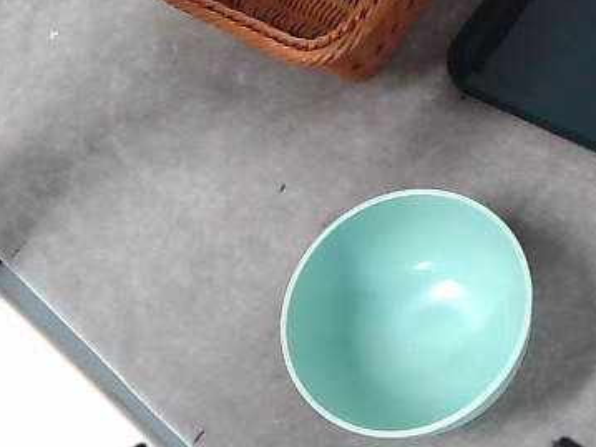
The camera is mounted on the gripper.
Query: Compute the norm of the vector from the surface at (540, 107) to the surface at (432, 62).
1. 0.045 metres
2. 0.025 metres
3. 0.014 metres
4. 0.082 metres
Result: 4. 0.082 metres
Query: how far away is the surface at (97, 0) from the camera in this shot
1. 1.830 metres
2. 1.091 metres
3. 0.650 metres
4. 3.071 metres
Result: 3. 0.650 metres
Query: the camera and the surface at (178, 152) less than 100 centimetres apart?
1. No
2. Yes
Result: 2. Yes
